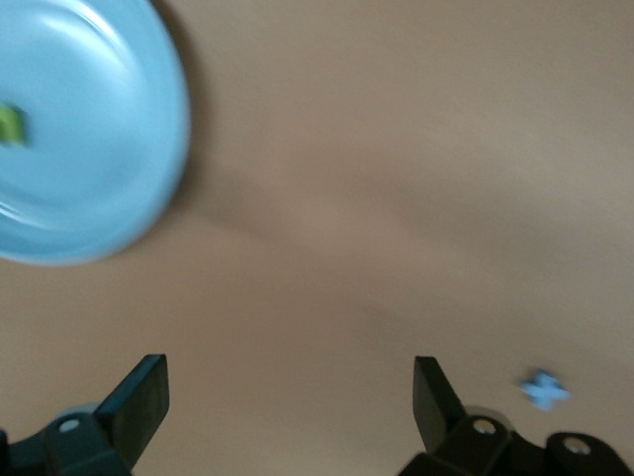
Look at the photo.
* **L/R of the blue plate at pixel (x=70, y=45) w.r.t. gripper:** left
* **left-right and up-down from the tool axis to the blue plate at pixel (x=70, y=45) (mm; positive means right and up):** -138, 161
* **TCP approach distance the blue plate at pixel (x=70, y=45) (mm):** 99
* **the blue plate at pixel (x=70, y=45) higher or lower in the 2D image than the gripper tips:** higher
